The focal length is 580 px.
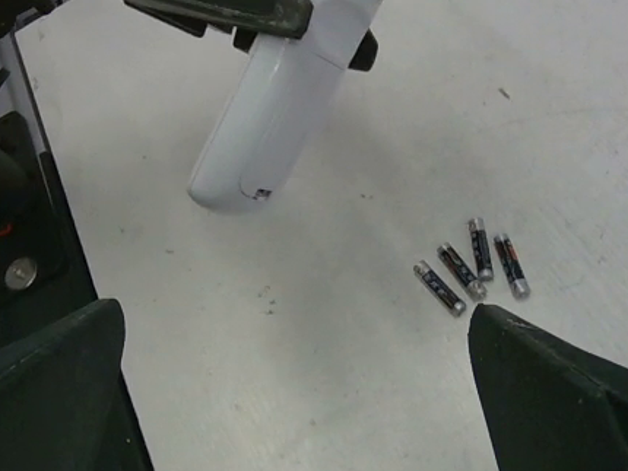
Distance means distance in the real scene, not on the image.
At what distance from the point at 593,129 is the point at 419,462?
0.254 meters

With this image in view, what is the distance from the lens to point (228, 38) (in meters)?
0.534

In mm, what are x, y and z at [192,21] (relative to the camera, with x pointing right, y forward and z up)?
(-54, 254, 95)

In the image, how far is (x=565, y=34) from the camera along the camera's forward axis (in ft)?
1.449

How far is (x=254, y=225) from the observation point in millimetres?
434

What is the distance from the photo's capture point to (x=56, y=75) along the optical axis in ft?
1.890

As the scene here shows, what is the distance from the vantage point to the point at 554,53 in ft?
1.433

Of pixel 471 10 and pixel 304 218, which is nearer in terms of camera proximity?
pixel 304 218

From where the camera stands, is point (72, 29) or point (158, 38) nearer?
point (158, 38)

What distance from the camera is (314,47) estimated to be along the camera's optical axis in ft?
0.695

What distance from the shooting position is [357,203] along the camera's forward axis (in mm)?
420

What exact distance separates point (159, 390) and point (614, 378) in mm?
347

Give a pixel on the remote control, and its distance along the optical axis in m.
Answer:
[297,59], 0.210 m

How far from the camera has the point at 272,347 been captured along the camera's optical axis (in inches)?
15.22

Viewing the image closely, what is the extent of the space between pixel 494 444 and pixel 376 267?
0.865 ft

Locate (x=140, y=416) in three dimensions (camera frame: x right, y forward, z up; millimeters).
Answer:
(-118, 388, -124)

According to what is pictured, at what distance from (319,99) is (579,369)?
156mm

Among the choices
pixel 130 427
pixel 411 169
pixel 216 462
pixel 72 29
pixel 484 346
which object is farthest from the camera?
pixel 72 29
